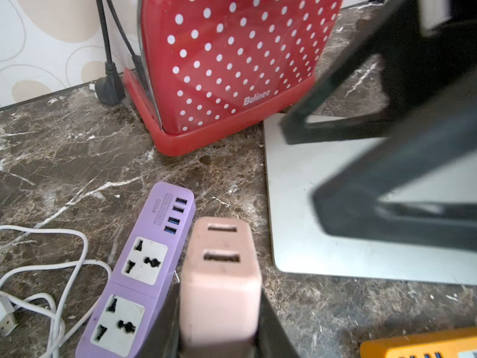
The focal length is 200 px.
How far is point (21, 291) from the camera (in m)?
0.202
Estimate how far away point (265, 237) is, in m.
0.233
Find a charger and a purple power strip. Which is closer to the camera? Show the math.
Charger: pixel (220, 290), depth ~ 5.9 cm
Purple power strip: pixel (132, 297), depth ~ 17.6 cm
Depths: 5.9 < 17.6
Closer to the camera: charger
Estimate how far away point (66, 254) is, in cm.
22.0
